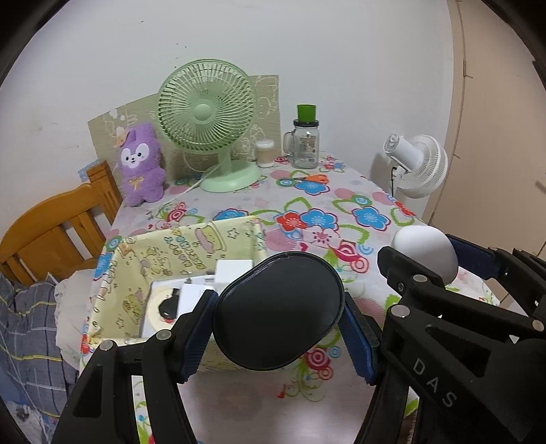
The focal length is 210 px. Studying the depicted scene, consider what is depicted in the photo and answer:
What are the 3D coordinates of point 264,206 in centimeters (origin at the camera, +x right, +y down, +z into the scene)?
(-1.9, -3.4, 45.1)

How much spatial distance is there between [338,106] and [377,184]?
458 mm

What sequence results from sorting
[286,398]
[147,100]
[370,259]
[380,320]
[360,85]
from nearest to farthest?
[286,398]
[380,320]
[370,259]
[147,100]
[360,85]

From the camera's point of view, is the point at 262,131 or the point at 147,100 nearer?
the point at 147,100

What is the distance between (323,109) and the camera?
0.65 metres

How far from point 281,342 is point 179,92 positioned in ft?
1.44

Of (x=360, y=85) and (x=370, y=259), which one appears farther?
(x=360, y=85)

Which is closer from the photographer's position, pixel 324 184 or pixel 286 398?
pixel 286 398

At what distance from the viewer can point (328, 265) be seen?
0.11m

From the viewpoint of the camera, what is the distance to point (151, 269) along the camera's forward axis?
0.27 m

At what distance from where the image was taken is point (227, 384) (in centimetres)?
17.8

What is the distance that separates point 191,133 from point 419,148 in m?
0.82

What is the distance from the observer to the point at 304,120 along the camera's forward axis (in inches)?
20.46

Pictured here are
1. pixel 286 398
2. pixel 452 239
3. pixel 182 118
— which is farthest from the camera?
pixel 182 118

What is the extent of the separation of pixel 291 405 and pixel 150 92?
71.9cm

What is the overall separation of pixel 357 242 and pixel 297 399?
267mm

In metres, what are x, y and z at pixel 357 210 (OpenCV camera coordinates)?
(0.178, -0.026, 0.424)

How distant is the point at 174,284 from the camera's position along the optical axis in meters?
0.28

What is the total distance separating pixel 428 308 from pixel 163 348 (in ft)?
0.34

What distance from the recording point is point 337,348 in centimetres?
20.7

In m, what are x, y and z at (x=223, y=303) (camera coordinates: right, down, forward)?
(-0.027, 0.043, 0.105)

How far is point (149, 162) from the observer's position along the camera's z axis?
1.547ft

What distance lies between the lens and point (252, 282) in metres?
0.11
